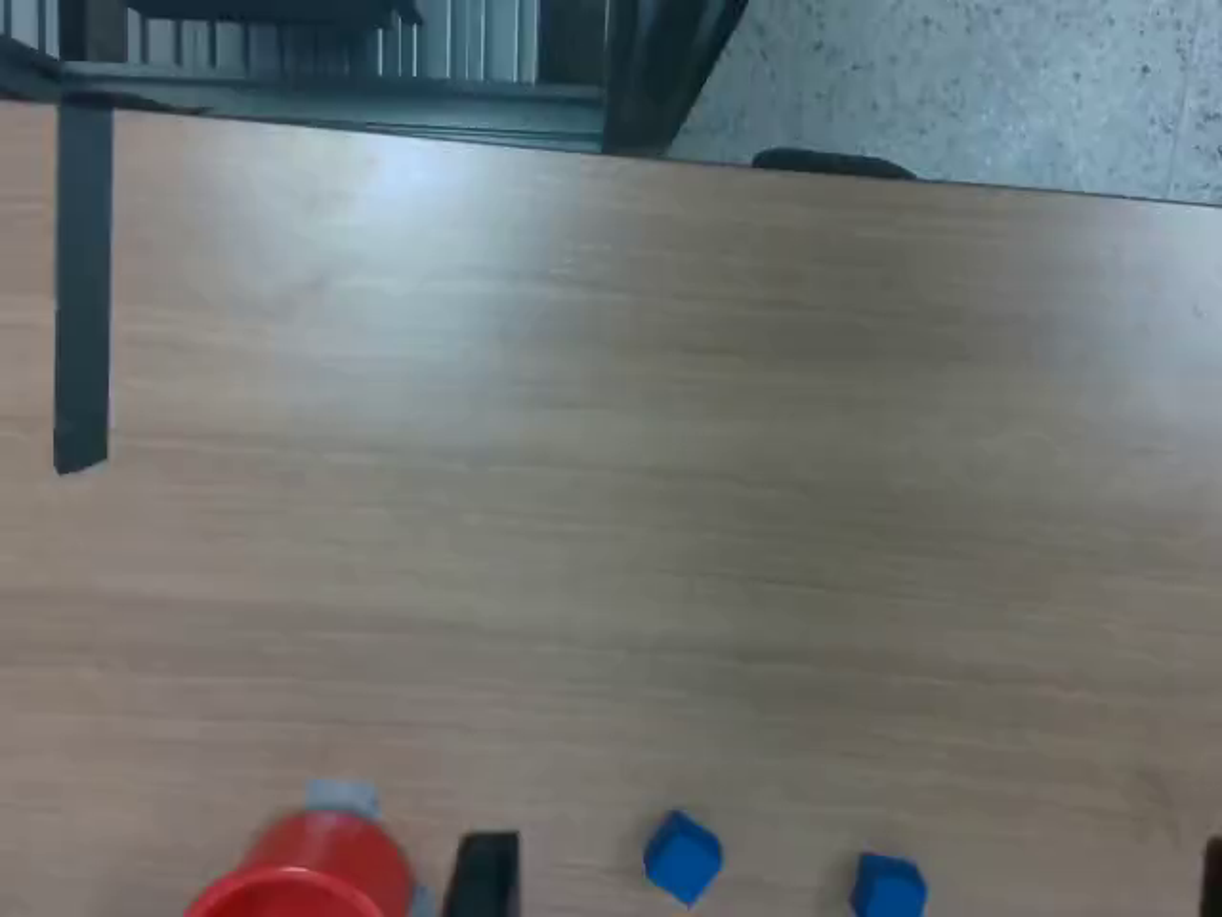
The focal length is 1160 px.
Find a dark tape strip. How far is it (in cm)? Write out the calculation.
Position in the image: (86, 128)
Opposite edges: (81, 469), (85, 108)
Size in pixels = sqrt((85 - 81)^2 + (469 - 108)^2) = 361 px
Physical size ≈ 15.4 cm
Distance from the camera = focal length * physical size / size in pixels = 1160 * 15.4 / 361 = 49.5 cm
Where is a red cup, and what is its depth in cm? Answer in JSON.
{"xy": [319, 864], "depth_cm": 47.8}
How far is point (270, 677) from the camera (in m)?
0.532
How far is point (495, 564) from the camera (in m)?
0.527
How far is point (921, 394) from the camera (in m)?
0.521
